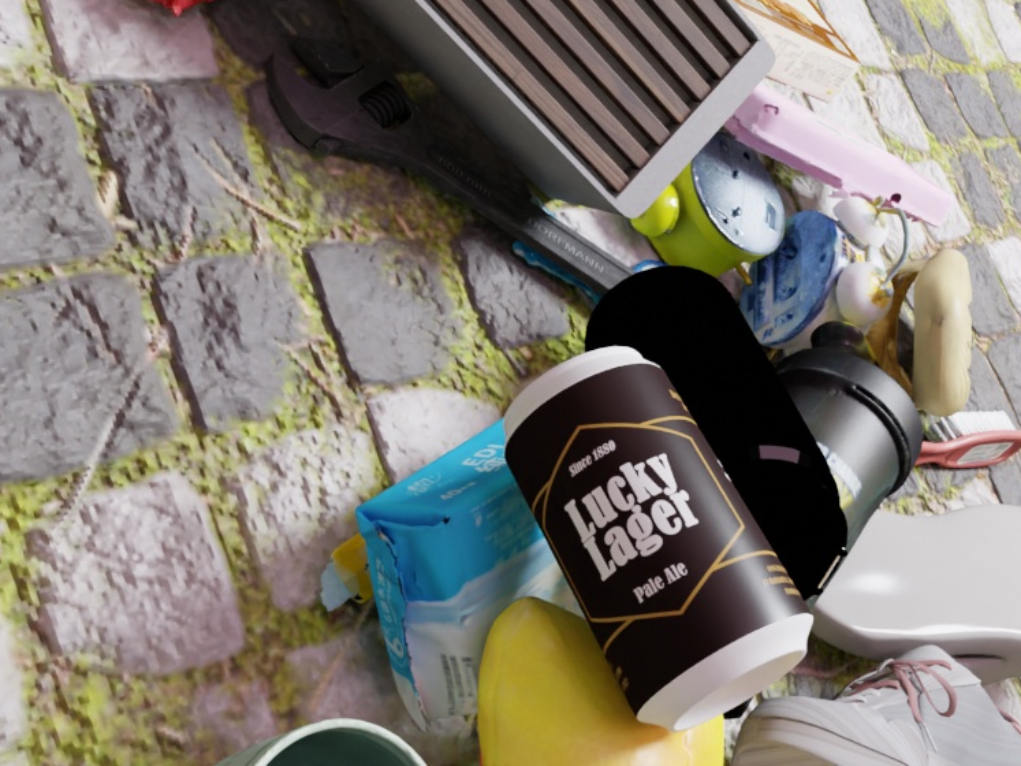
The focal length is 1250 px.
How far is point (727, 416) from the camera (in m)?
0.542
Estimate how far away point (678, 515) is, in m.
0.429
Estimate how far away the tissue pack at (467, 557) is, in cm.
53.7
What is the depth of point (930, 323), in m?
0.766
